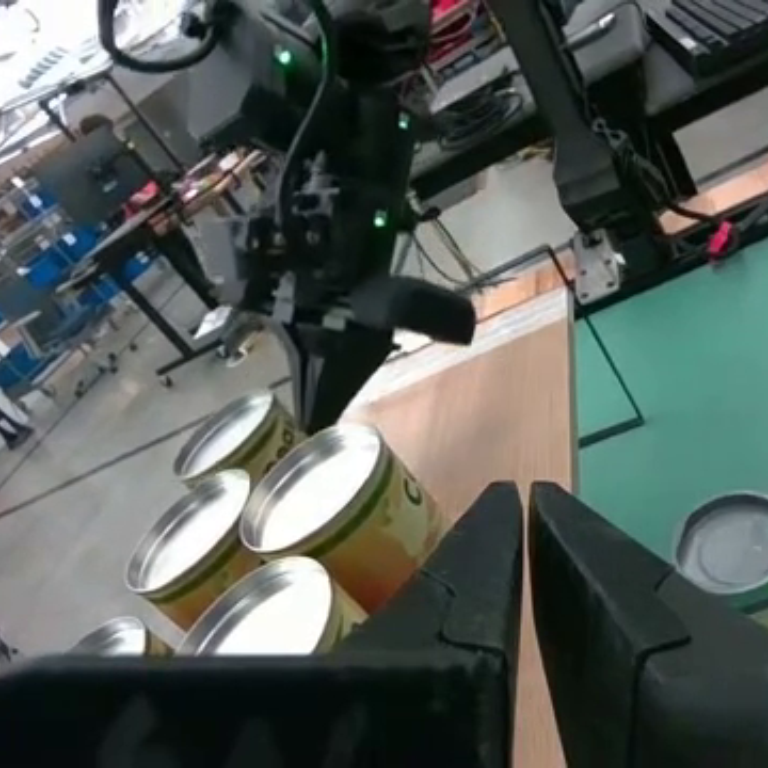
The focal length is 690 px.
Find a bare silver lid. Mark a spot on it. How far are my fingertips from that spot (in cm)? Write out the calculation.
Where the fingertips would meet: pixel (524, 511), depth ≈ 11.0 cm
Bare silver lid: pixel (314, 481), depth ≈ 27.6 cm
Forward = object depth - fingertip depth = 27.6 - 11.0 = 16.6 cm
Right of the fingertips ≈ -6.8 cm
Down from the fingertips ≈ 1.7 cm
Total distance = √(forward² + right² + down²) = √(16.6² + (-6.8)² + 1.7²) = 18.0 cm
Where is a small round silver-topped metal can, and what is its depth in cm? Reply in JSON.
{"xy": [286, 615], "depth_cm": 21.8}
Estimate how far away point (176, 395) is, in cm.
427.8
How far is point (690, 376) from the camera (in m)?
0.59
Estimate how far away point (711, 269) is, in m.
0.69
